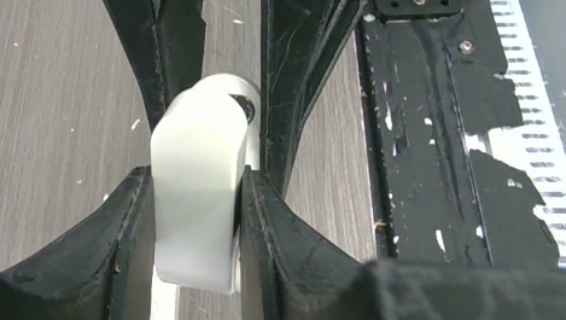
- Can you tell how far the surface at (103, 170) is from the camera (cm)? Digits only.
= 38.3
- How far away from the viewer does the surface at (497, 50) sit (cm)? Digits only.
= 43.4
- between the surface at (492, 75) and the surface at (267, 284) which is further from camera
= surface at (492, 75)
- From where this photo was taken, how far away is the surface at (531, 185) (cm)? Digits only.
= 39.4
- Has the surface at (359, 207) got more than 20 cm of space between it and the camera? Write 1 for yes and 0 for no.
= 1
